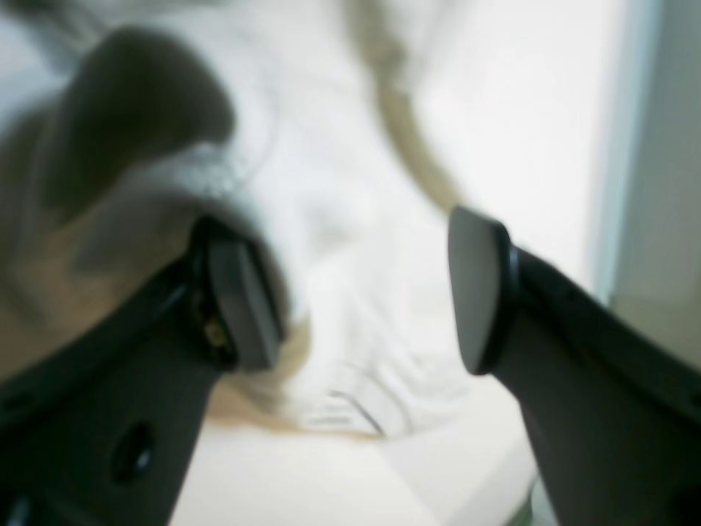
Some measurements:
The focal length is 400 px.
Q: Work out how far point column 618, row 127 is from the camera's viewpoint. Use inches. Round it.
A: 19 in
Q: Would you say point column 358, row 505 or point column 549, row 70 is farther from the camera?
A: point column 549, row 70
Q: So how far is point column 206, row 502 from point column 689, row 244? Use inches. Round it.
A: 25 in
